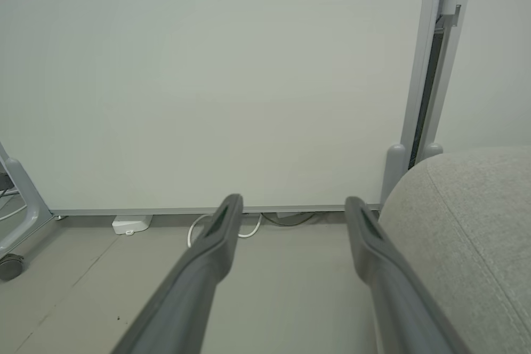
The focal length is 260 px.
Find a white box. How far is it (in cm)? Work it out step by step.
Position in the image: (129, 224)
Edges: (112, 225), (149, 224)
Size in the image = √((149 - 112)² + (225 - 224)²) = 37 px
True size ≈ 10.0 cm
Distance = focal length · true size / size in the image = 260 · 10.0 / 37 = 70.3 cm
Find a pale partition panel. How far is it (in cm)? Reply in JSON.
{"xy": [197, 106], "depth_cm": 55.5}
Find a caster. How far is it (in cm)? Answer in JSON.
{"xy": [7, 266], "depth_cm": 60.7}
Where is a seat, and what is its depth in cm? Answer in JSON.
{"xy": [490, 224], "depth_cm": 19.9}
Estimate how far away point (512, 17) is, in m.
0.438
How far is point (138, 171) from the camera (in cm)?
64.9
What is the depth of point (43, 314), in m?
0.534
